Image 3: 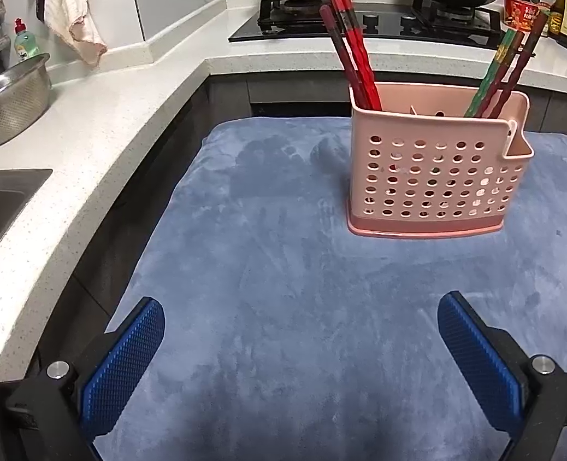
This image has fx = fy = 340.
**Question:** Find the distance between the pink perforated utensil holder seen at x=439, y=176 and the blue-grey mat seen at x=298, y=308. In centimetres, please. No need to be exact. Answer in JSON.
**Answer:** {"estimate_cm": 18}

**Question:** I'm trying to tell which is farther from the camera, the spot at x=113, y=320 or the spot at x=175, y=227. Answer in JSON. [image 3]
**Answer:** {"estimate": "spot at x=175, y=227"}

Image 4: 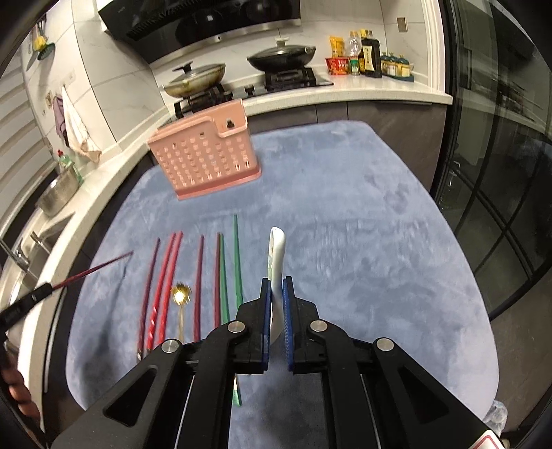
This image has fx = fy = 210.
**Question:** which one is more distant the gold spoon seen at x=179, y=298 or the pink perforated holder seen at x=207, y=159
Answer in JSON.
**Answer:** {"estimate": "pink perforated holder"}

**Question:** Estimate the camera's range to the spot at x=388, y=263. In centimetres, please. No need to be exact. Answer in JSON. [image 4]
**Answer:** {"estimate_cm": 23}

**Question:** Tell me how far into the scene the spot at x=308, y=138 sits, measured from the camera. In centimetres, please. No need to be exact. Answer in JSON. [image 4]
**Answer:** {"estimate_cm": 47}

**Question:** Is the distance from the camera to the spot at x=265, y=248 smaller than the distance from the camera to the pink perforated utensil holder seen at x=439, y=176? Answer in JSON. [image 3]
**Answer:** {"estimate": false}

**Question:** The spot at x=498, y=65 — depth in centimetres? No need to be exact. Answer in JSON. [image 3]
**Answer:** {"estimate_cm": 24}

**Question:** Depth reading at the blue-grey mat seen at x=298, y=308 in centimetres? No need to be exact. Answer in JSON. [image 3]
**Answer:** {"estimate_cm": 30}

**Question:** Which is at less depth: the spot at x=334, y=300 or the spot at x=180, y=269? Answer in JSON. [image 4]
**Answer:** {"estimate": "spot at x=334, y=300"}

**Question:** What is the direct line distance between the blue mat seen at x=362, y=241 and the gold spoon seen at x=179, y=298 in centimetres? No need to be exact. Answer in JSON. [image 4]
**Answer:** {"estimate_cm": 25}

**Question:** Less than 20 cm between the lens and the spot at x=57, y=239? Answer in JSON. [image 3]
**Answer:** {"estimate": false}

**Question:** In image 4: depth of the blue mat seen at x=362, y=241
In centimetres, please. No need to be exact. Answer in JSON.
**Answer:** {"estimate_cm": 26}

